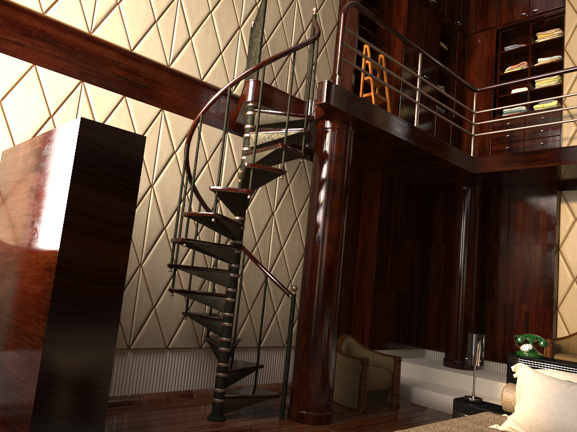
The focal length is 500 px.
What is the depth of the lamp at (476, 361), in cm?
297.9
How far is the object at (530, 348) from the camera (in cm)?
301.0
